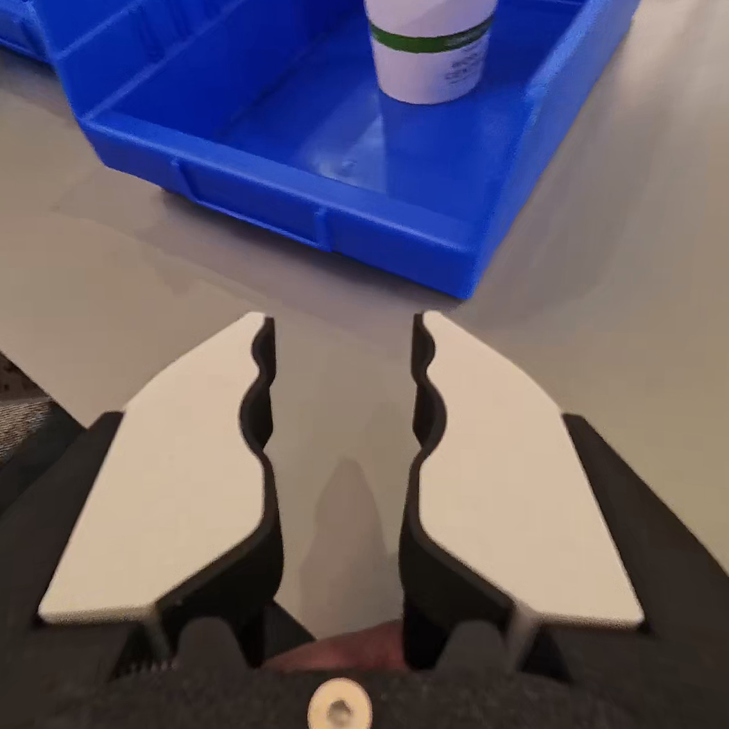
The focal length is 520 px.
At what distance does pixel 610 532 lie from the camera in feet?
0.24

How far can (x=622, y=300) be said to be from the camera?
8.78 inches

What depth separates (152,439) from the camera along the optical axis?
8.5 cm

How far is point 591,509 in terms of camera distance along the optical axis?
0.08 m

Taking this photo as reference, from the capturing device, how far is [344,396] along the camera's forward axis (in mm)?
210

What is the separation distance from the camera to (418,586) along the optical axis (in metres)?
0.08

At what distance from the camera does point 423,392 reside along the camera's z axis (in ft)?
0.33

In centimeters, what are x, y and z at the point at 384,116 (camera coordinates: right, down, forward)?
(1.1, -14.7, 30.3)

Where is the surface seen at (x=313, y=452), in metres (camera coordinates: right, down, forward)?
(-0.020, 0.033, 0.198)

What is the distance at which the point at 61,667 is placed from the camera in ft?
0.18

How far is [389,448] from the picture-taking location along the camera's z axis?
0.644 ft
